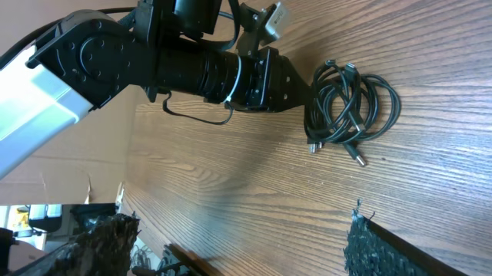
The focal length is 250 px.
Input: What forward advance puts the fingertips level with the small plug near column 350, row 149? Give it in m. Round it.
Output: Looks like 0.21 metres.
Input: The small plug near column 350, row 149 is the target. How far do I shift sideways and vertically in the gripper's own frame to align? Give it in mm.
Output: Go 135 millimetres right and 75 millimetres down.
